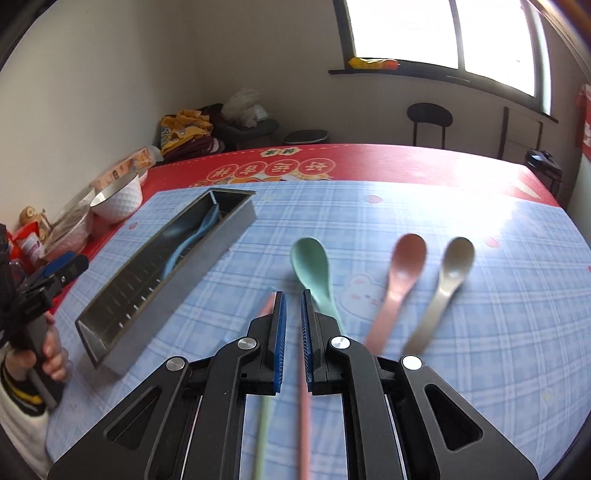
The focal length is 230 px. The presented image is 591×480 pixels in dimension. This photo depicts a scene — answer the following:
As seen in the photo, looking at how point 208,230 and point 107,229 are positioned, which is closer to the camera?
point 208,230

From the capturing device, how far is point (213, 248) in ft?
0.833

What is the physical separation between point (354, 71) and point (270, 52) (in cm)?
45.2

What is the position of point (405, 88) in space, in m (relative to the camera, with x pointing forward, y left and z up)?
(0.849, -0.579, 0.802)

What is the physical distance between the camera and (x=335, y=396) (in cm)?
13.8

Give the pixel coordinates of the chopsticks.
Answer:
[304, 417]

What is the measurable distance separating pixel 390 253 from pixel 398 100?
3.618 ft

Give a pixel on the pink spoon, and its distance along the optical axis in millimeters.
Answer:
(400,277), 193 millimeters

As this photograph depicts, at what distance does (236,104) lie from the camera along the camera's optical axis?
94.0 centimetres

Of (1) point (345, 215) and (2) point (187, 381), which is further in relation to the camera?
(1) point (345, 215)

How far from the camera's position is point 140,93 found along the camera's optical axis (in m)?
0.698

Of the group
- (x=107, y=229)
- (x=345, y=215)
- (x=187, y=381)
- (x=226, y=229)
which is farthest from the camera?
(x=107, y=229)

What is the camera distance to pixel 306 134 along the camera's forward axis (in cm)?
108.3

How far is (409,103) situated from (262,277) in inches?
47.11

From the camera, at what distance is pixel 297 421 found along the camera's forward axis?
0.419ft

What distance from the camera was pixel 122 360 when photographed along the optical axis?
0.156 meters

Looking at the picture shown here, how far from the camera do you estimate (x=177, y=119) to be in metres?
0.866

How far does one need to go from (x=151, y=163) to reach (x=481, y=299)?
3.238ft

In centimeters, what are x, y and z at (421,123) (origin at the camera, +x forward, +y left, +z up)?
(91.6, -67.2, 63.4)
